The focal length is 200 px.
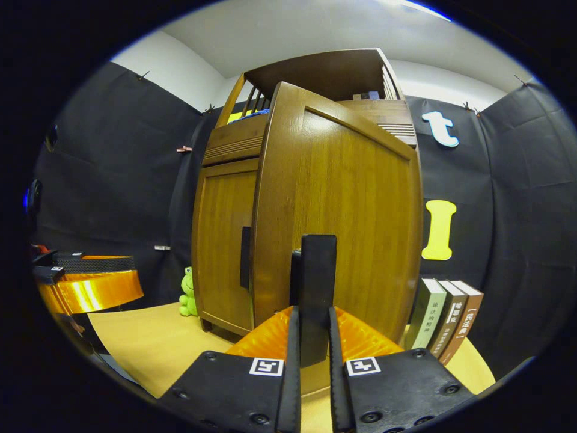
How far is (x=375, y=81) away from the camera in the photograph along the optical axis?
58.6 cm

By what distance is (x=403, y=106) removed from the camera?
0.988 ft

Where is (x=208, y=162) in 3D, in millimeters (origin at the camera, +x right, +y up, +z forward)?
(-239, 180, 518)

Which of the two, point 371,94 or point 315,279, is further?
point 371,94

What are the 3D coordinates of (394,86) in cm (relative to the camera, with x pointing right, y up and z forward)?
(26.7, 40.5, 34.7)

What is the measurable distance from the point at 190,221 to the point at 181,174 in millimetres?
341

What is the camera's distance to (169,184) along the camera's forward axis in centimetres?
103.5

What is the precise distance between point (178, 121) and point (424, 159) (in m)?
1.54

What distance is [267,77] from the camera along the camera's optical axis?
2.247 ft

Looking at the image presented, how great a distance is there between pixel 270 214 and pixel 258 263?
48 mm

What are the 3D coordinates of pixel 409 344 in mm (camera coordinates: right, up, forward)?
(341, -434, 367)

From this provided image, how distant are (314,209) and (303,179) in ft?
0.11

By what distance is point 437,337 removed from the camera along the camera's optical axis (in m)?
0.28

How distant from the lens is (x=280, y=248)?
6.60 inches

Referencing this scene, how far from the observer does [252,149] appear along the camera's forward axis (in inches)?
17.65

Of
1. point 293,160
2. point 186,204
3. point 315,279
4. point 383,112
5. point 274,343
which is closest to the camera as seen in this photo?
point 274,343

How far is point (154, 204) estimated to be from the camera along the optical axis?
3.067ft

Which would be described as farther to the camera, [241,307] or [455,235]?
[455,235]

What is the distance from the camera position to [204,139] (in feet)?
3.77

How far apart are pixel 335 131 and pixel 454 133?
1.06m

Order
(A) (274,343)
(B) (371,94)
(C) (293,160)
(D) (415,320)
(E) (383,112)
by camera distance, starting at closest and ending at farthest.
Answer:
1. (A) (274,343)
2. (C) (293,160)
3. (E) (383,112)
4. (D) (415,320)
5. (B) (371,94)

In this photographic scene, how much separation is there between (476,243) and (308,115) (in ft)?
3.36

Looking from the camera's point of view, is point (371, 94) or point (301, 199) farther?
point (371, 94)
